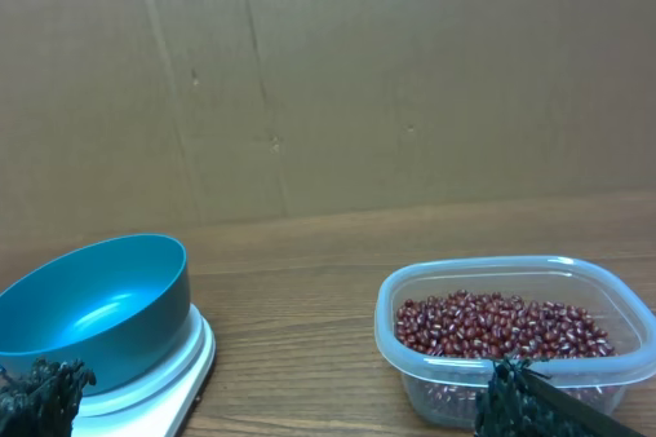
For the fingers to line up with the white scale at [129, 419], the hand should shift 11.7 cm left.
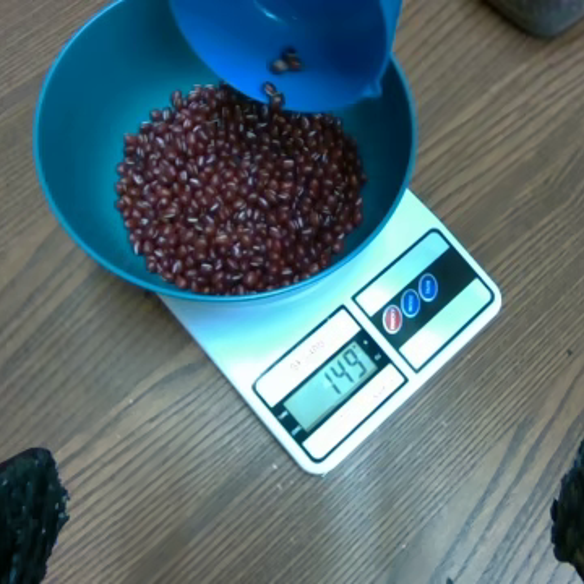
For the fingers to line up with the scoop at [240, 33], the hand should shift 3.6 cm left.
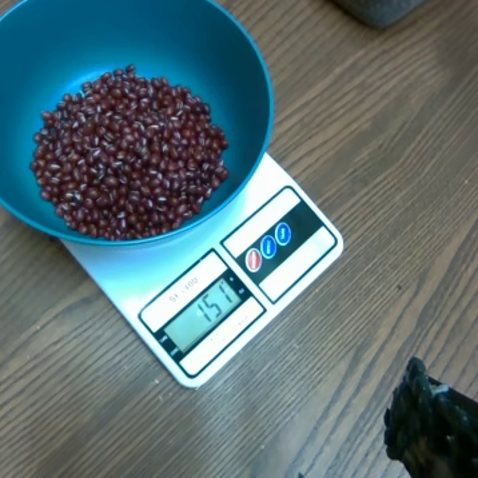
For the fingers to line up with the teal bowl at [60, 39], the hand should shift 8.5 cm left.
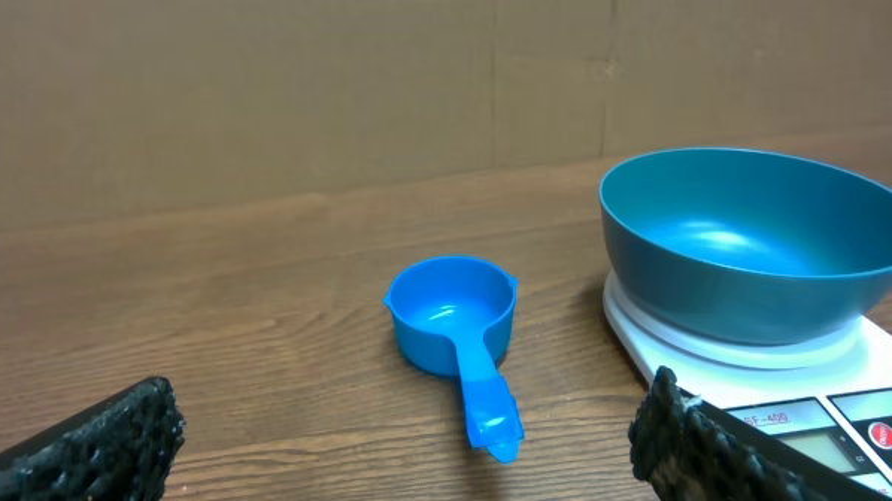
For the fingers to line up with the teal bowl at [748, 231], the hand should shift 24.6 cm right.
